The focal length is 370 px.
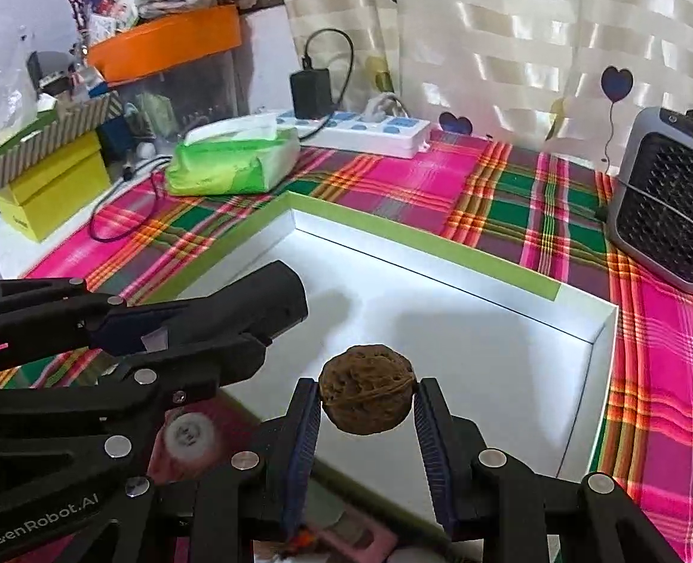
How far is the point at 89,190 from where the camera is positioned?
41.2cm

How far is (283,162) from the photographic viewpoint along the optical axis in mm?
347

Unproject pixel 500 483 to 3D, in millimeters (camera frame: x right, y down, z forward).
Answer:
(32, 43, 64)

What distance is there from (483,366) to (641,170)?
0.663 feet

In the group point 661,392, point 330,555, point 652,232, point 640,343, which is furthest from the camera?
point 652,232

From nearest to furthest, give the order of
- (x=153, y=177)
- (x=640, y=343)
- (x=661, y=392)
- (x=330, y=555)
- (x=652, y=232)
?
(x=330, y=555), (x=661, y=392), (x=640, y=343), (x=652, y=232), (x=153, y=177)

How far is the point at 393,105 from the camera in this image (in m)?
0.440

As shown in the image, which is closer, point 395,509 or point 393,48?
point 395,509

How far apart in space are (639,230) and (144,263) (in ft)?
1.361

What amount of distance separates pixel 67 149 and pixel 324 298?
1.374 ft

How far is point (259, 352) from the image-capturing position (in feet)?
0.429

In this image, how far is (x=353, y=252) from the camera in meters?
0.267

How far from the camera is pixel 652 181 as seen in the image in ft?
0.655

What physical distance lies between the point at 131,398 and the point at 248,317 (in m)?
0.058

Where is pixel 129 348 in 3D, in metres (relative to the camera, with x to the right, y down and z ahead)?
(-0.084, 0.025, 0.123)

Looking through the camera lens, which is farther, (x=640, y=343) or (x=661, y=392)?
(x=640, y=343)

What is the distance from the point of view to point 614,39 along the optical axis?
0.242 meters

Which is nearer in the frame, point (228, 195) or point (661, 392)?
point (661, 392)

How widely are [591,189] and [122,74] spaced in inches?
25.47

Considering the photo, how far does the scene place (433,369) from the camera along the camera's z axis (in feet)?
0.622

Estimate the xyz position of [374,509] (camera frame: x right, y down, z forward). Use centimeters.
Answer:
(1.0, 8.8, 12.2)

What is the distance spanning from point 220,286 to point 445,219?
18.6cm

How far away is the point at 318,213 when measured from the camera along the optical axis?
26.8 centimetres
